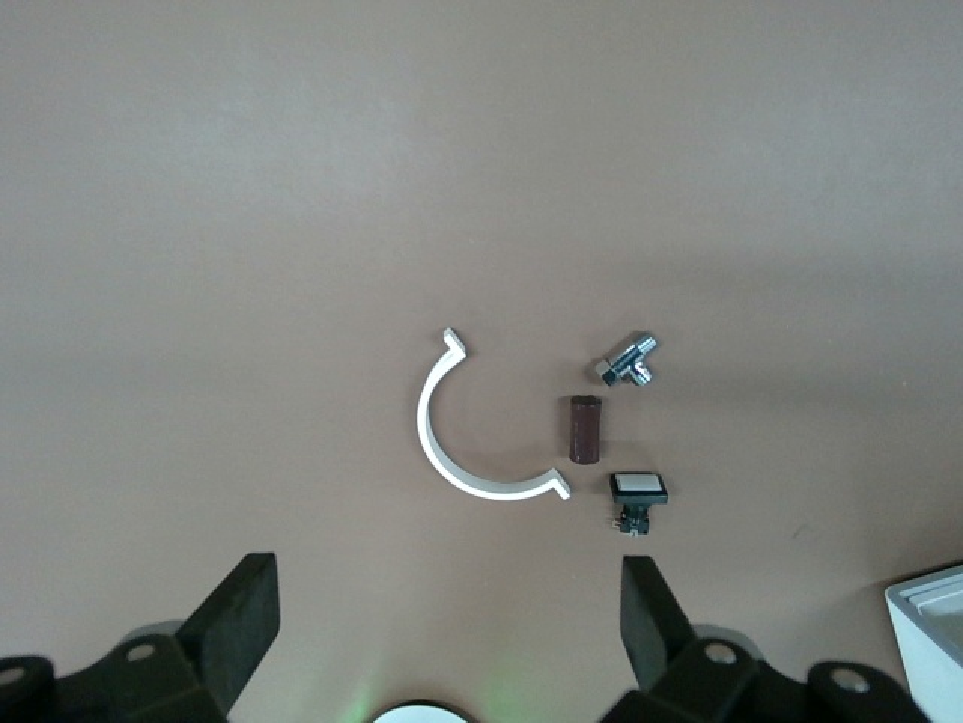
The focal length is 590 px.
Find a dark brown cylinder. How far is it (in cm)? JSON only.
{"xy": [587, 407], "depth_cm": 53.8}
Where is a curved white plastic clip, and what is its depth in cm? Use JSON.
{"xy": [483, 488], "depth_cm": 57.4}
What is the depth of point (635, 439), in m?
0.572
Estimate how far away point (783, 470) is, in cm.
57.6
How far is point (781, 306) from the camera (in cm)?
53.0
